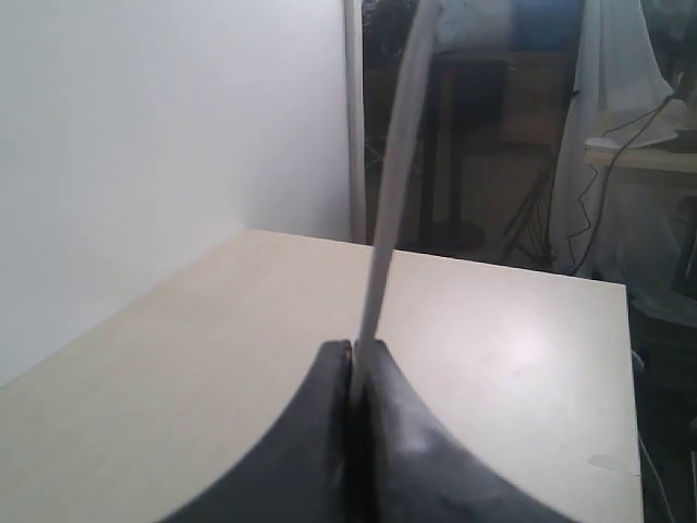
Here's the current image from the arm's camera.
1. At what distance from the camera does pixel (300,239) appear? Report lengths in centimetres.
Somewhere near 103.6 cm.
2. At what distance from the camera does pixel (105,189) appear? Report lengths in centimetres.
Somewhere near 75.0 cm.
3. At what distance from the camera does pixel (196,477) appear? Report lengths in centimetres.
Somewhere near 52.2 cm.
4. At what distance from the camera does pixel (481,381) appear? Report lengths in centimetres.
Somewhere near 63.5 cm.
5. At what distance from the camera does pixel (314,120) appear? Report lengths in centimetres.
Somewhere near 131.3 cm.
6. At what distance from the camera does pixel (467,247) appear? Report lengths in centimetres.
Somewhere near 257.5 cm.
